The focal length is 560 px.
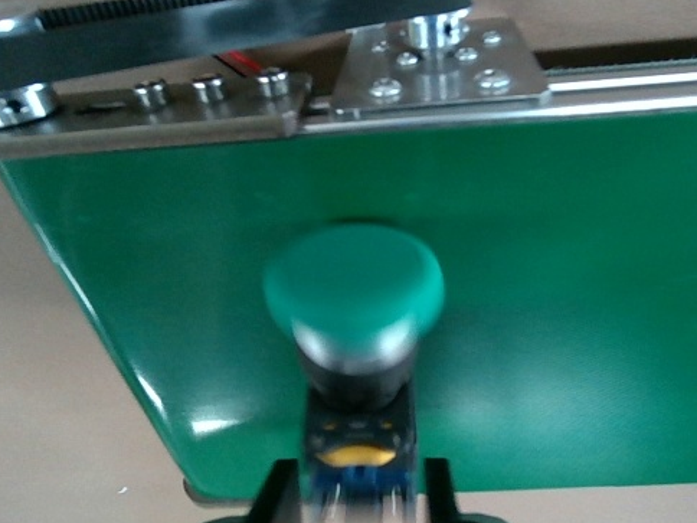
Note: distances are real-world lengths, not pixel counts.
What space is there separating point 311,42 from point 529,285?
4.01 inches

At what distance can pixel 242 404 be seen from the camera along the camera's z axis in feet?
0.61

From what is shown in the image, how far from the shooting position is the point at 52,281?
0.25 metres

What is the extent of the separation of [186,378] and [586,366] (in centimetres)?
12.4

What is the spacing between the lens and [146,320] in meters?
0.17

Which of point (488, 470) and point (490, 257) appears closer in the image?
point (490, 257)

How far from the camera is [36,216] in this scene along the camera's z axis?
0.484 ft

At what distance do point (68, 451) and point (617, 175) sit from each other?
33.2 cm

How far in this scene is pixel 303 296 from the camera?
5.09 inches

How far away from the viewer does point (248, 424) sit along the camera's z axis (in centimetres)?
19.1

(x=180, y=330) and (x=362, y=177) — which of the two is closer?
(x=362, y=177)

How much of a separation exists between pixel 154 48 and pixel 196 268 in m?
0.06

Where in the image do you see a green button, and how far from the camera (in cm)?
(352, 298), 12.6 cm

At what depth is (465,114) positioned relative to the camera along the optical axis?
0.12 meters

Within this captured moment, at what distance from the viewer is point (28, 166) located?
0.14 m

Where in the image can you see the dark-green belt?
(622,287)

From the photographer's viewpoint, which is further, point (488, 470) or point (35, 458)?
point (35, 458)

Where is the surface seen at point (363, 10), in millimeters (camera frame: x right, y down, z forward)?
(4, -59, 132)

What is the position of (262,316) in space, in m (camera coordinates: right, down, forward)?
(-0.024, 0.016, 0.160)
